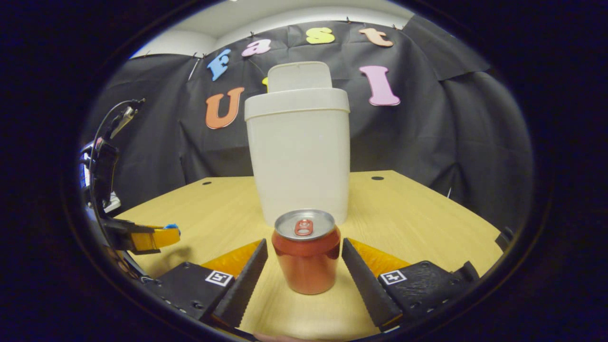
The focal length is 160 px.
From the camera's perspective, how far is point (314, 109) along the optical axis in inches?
9.33

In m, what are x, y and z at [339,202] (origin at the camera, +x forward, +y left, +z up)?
(0.298, -0.070, -0.060)

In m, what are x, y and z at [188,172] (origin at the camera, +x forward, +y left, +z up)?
(0.883, 0.872, 0.036)

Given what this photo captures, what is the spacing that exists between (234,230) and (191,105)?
111.2cm

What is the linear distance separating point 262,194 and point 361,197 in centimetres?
29.7

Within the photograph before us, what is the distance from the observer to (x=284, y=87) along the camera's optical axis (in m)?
0.381

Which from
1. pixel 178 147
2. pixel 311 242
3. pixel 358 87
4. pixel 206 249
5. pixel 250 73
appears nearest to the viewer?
pixel 311 242

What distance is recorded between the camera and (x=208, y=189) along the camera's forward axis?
2.085ft

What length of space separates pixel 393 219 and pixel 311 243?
27.0cm

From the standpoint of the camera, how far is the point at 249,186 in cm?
64.0

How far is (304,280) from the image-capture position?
122 mm

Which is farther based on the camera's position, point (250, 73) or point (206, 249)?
point (250, 73)

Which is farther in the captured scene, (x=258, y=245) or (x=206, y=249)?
(x=206, y=249)

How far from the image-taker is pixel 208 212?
390 millimetres

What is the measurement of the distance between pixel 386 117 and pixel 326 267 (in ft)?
2.460

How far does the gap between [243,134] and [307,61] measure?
58.1 centimetres

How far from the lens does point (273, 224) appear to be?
0.324 meters

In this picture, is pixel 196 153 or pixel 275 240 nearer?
pixel 275 240

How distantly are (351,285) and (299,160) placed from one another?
246 mm

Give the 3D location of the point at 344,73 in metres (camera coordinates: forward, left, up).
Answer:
(0.607, -0.206, 0.618)

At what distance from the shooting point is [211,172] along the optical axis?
0.883 meters

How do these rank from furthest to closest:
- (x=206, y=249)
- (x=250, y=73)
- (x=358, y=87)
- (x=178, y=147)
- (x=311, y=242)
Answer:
(x=178, y=147) → (x=250, y=73) → (x=358, y=87) → (x=206, y=249) → (x=311, y=242)

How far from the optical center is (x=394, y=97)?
0.550 metres
